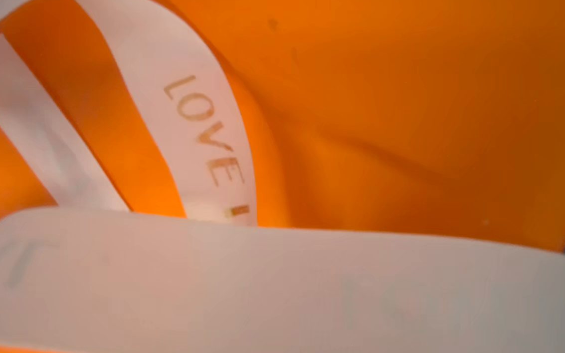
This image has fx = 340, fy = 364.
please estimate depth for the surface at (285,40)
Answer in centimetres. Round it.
9 cm
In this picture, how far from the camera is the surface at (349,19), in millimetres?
82 mm
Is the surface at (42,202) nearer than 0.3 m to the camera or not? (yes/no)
Yes
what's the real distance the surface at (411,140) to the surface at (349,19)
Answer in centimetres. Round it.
3 cm
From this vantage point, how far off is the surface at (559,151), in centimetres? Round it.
8 cm
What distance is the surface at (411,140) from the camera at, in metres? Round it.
0.08 m
